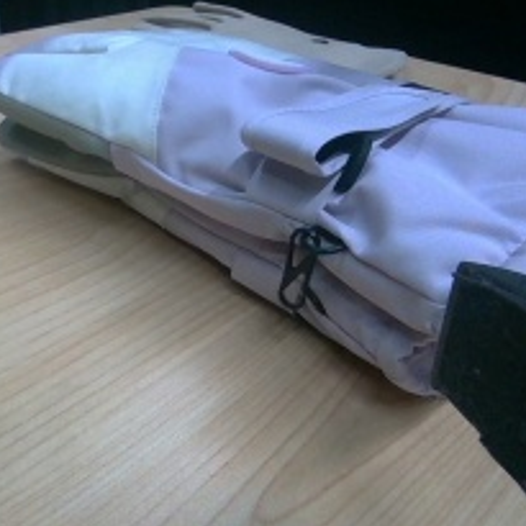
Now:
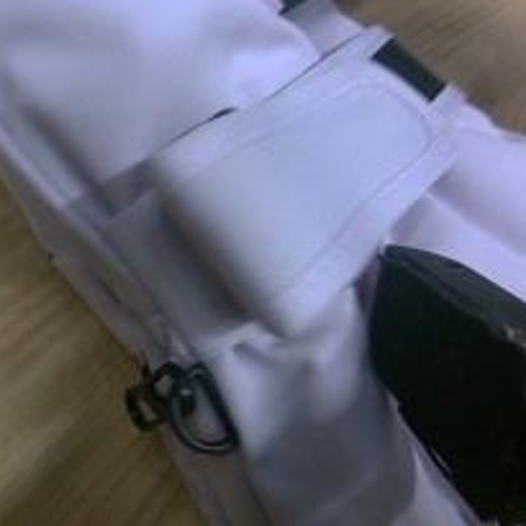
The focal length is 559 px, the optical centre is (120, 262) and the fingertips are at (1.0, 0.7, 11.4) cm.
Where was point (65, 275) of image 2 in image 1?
[240, 281]
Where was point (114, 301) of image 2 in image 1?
[268, 264]
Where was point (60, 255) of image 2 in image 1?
[235, 263]
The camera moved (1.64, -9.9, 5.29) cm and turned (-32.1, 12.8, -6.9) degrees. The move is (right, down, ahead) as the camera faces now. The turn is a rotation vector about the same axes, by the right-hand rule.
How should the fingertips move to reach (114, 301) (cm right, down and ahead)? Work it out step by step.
Match in image 1: (268, 264)
Lens distortion: small
Corrected for the turn = (268, 264) rotated by (32.1, -12.8, 6.9) degrees = (170, -66)
Shift in y = -66 - 301 = -367 px
Pixels from centre = -66 - 262 = -328 px
Depth = (focal length * move down - pixels from centre * move ahead) / shift = (559 * (-9.9) - (-328) * 5.29) / (-367) = (-5534.1 - (-1735.12)) / (-367) = -3798.98 / (-367) = 10.4 cm
Right of the camera = (x - centre x) * depth / focal length = (114 - 120) * 10.4 / 559 = -0.1 cm
Down from the camera = (y - centre y) * depth / focal length = (301 - 262) * 10.4 / 559 = 0.7 cm
Offset = (right, down, depth) - fingertips = (-0.1, 0.7, 10.4) - (1.0, 0.7, 11.4) = (-1.1, 0.0, -1.0) cm
Is that point where the fingertips would close? yes
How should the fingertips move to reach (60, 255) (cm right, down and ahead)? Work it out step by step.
Match in image 1: (235, 263)
Lens distortion: small
Corrected for the turn = (235, 263) rotated by (32.1, -12.8, 6.9) degrees = (134, -74)
Shift in y = -74 - 255 = -329 px
Pixels from centre = -74 - 262 = -336 px
Depth = (focal length * move down - pixels from centre * move ahead) / shift = (559 * (-9.9) - (-336) * 5.29) / (-329) = (-5534.1 - (-1777.44)) / (-329) = -3756.66 / (-329) = 11.4 cm
Right of the camera = (x - centre x) * depth / focal length = (60 - 120) * 11.4 / 559 = -1.2 cm
Down from the camera = (y - centre y) * depth / focal length = (255 - 262) * 11.4 / 559 = -0.1 cm
Offset = (right, down, depth) - fingertips = (-1.2, -0.1, 11.4) - (1.0, 0.7, 11.4) = (-2.2, -0.8, 0.0) cm
Is that point where the fingertips would close? maybe
